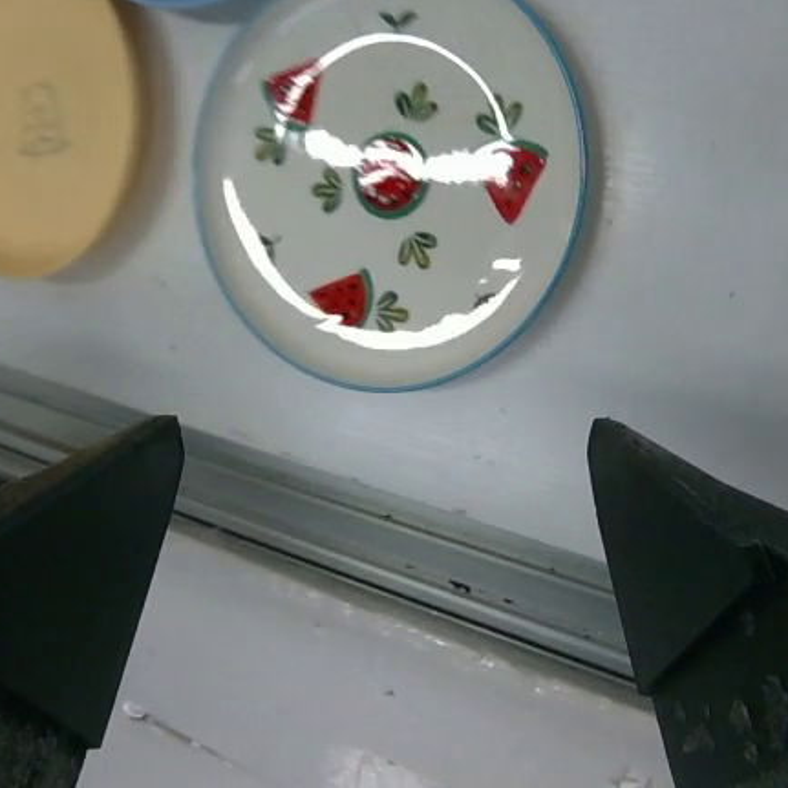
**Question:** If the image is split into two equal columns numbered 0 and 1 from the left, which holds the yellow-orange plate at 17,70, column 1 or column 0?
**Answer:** column 0

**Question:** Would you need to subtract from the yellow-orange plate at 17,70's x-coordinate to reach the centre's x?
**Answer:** no

